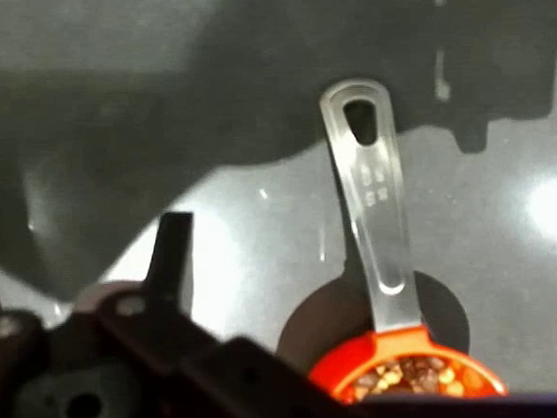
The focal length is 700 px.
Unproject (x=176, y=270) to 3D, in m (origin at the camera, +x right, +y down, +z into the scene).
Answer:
(-0.019, 0.011, 0.129)

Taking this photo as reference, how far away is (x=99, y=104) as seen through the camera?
7.53 inches

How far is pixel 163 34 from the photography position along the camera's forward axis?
0.190 m

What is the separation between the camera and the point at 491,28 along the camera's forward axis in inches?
8.11

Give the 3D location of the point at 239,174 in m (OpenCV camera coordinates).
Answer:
(-0.012, -0.010, 0.204)

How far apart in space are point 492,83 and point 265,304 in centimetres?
9.5

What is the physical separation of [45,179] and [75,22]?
0.145ft

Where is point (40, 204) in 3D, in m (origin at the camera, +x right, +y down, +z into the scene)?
(-0.067, -0.001, 0.195)

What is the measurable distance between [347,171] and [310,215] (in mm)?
21

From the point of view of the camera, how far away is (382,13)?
0.199 meters

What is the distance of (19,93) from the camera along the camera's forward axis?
187 mm

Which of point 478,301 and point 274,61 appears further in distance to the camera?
point 478,301

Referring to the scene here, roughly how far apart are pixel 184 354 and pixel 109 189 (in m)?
0.108

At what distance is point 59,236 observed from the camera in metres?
0.199

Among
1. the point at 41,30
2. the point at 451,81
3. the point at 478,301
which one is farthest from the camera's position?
the point at 478,301

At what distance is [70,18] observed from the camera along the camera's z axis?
184 mm

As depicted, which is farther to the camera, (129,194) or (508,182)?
(508,182)

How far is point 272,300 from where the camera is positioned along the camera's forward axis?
0.215 metres

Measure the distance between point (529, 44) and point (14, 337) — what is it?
169 millimetres

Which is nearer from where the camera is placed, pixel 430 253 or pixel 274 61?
pixel 274 61

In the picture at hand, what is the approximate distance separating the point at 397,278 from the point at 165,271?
3.30 inches

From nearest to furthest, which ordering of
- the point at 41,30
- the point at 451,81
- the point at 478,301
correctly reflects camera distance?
1. the point at 41,30
2. the point at 451,81
3. the point at 478,301

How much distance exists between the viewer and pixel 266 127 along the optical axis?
0.201 m
